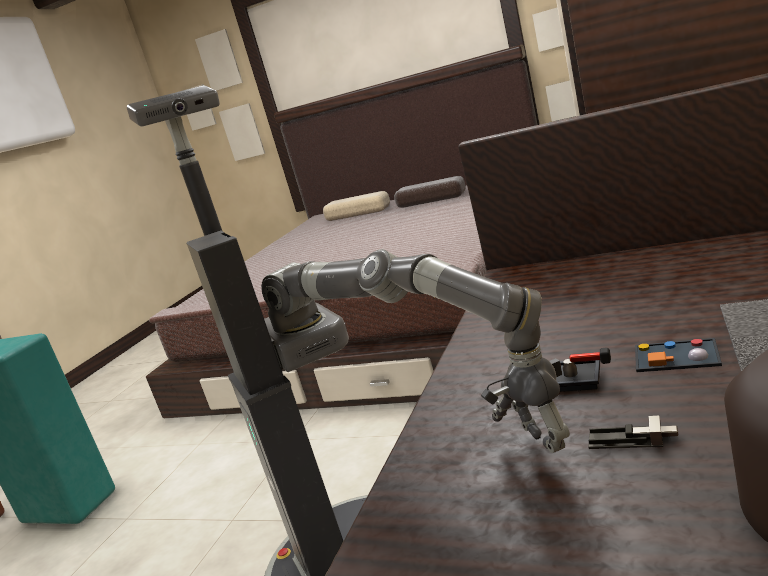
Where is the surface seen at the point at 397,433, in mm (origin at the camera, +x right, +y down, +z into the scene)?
(65, 698, 3137)

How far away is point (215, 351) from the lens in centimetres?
384.6

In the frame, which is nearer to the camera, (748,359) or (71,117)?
(748,359)

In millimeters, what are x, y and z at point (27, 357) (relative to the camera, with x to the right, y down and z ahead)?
(-1612, 314, 2957)

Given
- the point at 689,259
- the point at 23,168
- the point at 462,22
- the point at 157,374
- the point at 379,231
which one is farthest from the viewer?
the point at 462,22

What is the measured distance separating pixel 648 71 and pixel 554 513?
1.68m

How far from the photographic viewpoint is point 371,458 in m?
2.99

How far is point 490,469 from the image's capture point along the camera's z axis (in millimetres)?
1294

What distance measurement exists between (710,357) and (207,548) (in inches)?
82.68

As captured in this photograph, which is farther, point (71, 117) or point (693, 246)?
point (71, 117)

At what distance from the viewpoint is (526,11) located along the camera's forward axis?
5.08m

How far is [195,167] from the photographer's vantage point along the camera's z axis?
5.750 ft

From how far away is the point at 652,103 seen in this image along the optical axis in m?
2.07

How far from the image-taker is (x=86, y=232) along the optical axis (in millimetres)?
5384

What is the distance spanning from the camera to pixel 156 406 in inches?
167.33

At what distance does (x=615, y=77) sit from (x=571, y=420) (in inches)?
55.05

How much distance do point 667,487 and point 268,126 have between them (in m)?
5.59

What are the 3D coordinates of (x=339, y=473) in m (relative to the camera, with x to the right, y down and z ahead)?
(-0.200, 0.835, 2.942)

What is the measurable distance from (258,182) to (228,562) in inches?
174.69

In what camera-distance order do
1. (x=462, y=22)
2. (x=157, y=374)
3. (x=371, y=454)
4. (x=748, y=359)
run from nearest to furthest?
(x=748, y=359) < (x=371, y=454) < (x=157, y=374) < (x=462, y=22)

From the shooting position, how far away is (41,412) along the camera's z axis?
2986mm

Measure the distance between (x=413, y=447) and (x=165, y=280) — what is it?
5197mm

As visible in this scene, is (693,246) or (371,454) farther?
(371,454)
